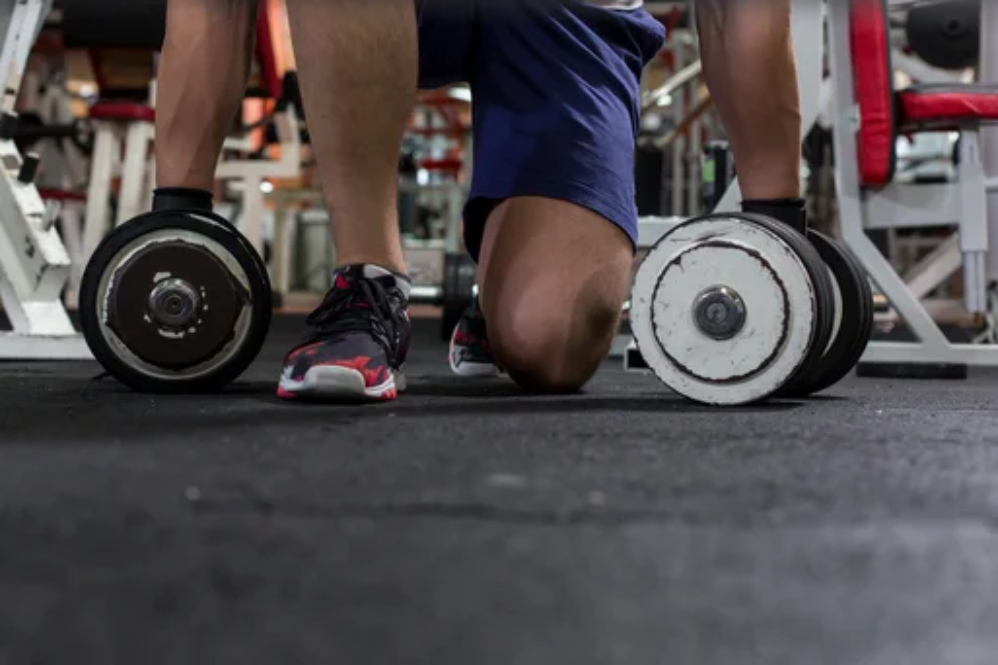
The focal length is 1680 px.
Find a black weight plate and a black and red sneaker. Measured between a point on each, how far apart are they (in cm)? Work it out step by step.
Black weight plate: pixel (170, 376), depth ≈ 163.9 cm
Black and red sneaker: pixel (353, 341), depth ≈ 155.6 cm
Offset in the image plane ≈ 18.5 cm
Depth offset = 163.9 - 155.6 = 8.3 cm
Straight-line distance = √(offset in the image plane² + depth offset²) = √(18.5² + 8.3²) = 20.3 cm
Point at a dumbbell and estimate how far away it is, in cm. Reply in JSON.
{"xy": [749, 310], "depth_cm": 152.9}
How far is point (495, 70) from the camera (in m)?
1.84
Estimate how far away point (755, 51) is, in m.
1.74
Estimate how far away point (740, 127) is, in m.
1.76
